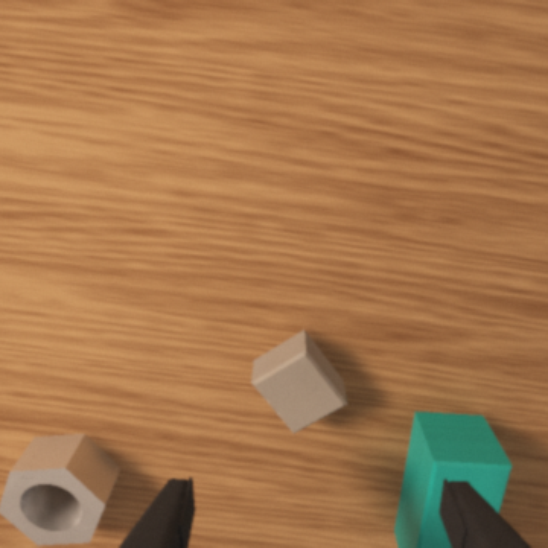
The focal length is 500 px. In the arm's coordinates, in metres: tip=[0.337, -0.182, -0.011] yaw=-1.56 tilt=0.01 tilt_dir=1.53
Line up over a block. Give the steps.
Block: at (299, 382)
Going straight down, the gripper lands at: (310, 413)
Error right in the image ~ -0.004 m
Error up in the image ~ 0.013 m
Image right, in the arm's axes = (cos(yaw), sin(yaw)) = (cos(-1.56), sin(-1.56)) = (0.011, -1.000)
Image up, in the arm's axes = (-sin(yaw), cos(yaw)) = (1.000, 0.011)
Move = error right * image right + error up * image up = -0.004 * (0.011, -1.000) + 0.013 * (1.000, 0.011) = (0.013, 0.004) m
Target = tip + move = (0.337, -0.182) + (0.013, 0.004) = (0.350, -0.178) m
Distance to move = sqrt(0.013**2 + 0.004**2) = 0.014 m
Lined up already (within 0.02 m)? 0.014 < 0.02, so yes
